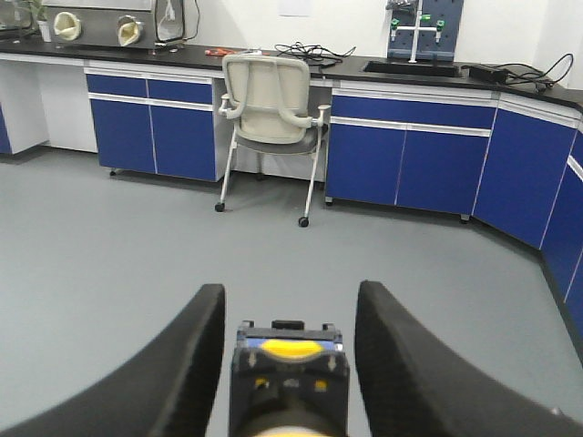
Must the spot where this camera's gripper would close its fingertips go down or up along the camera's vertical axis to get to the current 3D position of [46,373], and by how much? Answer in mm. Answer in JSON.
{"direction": "down", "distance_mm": 499}

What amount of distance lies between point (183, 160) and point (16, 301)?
47.89 inches

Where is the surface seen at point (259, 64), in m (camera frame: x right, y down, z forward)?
(-0.141, -0.650, 2.080)

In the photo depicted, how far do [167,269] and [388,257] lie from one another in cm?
101.0

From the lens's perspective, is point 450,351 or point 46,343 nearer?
point 450,351

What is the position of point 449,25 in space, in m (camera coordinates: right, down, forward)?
(0.921, -1.039, 2.612)

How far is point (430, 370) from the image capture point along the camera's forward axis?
7.7cm

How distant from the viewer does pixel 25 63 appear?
296.2 centimetres

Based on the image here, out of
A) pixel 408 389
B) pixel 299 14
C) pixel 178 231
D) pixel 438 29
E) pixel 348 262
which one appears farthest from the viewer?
pixel 299 14

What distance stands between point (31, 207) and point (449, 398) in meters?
2.791

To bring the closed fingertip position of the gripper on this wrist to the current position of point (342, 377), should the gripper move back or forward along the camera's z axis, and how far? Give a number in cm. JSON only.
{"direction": "back", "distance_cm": 1.8}

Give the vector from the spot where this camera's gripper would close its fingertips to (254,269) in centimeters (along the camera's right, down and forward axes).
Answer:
(-15.5, 25.4, 186.4)

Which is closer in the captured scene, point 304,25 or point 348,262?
point 348,262

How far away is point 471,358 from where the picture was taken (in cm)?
154.8

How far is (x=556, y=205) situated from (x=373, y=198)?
86.2cm

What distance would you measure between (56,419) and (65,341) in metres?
1.717

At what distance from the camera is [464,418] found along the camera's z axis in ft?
0.206

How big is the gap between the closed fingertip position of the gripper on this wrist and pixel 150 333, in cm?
160.9

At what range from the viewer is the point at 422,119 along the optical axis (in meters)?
2.241

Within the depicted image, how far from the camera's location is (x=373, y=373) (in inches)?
3.99

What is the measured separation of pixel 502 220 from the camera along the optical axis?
7.337 ft

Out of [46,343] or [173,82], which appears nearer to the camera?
[46,343]

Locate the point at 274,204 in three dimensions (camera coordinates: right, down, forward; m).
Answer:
(-0.088, -0.002, 2.612)

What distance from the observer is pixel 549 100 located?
1.908m

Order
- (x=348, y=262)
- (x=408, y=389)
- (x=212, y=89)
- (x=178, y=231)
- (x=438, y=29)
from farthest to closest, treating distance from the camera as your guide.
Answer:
1. (x=438, y=29)
2. (x=212, y=89)
3. (x=178, y=231)
4. (x=348, y=262)
5. (x=408, y=389)

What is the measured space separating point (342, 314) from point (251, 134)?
3.467 feet

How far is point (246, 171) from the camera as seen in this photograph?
299.9cm
